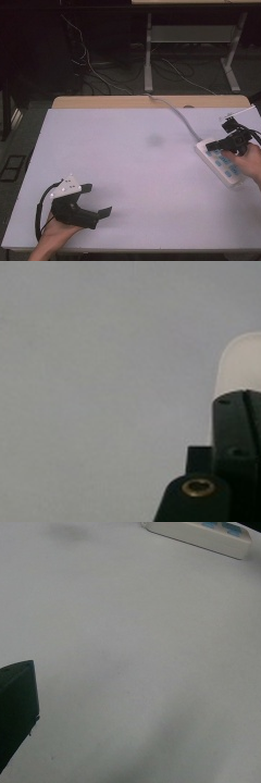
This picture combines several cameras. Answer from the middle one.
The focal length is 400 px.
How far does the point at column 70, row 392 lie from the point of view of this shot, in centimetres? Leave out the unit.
18.6
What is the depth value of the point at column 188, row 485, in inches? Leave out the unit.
2.7
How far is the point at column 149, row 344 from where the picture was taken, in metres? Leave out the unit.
0.176
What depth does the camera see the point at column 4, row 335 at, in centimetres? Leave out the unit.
21.5
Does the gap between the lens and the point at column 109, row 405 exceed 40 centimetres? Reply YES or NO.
NO
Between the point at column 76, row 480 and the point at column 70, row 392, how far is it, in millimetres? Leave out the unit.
39
